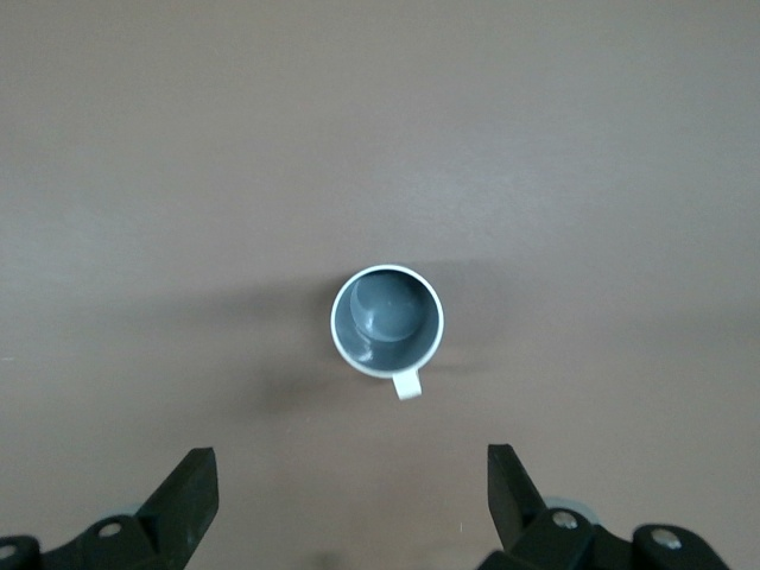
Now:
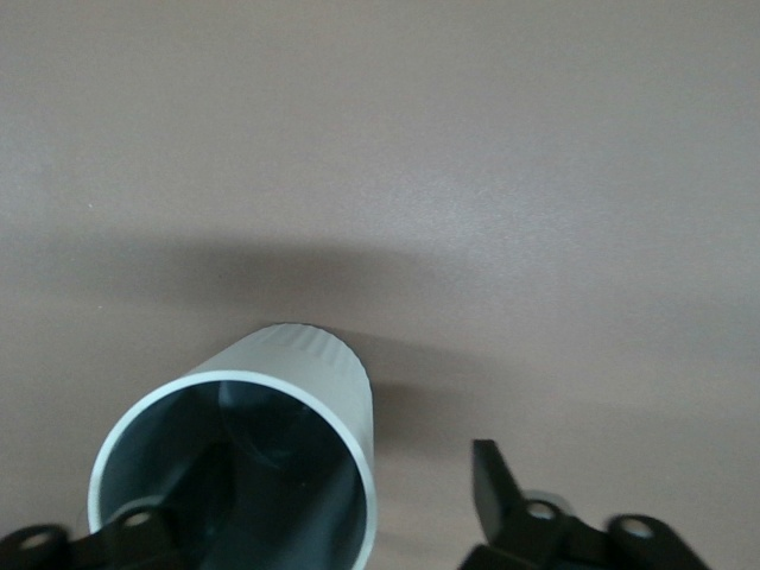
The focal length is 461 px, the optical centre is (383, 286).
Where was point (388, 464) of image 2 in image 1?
[447, 326]
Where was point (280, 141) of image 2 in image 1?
[355, 172]
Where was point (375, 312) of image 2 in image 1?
[422, 247]
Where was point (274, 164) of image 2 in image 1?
[355, 184]
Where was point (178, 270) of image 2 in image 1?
[318, 249]
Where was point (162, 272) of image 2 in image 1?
[309, 252]
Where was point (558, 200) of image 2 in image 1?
[502, 168]
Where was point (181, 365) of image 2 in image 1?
[329, 298]
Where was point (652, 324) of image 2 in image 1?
[567, 220]
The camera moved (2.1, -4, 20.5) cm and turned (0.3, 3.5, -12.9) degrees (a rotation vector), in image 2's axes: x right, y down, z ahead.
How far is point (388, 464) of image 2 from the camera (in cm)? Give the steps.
In image 1: (447, 326)
Lens distortion: small
Without the rotation = (447, 326) rotated by (-0.3, -3.5, 12.9) degrees = (408, 338)
Parallax in y = 338 - 464 = -126 px
Pixels from centre = 338 - 286 = 52 px
Depth = (focal length · move down - pixels from centre · move ahead) / parallax = (461 · (-4) - 52 · 20.5) / (-126) = (-1844 - 1066) / (-126) = -2910 / (-126) = 23.1 cm
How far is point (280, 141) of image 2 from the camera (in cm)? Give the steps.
In image 1: (355, 172)
Lens distortion: small
Without the rotation = (355, 172) rotated by (-0.3, -3.5, 12.9) degrees = (353, 168)
Parallax in x = 353 - 280 = 73 px
Pixels from centre = 353 - 383 = -30 px
Depth = (focal length · move right - pixels from centre · move ahead) / parallax = (461 · 2.1 - (-30) · 20.5) / 73 = (968.1 - (-615)) / 73 = 1583.1 / 73 = 21.7 cm
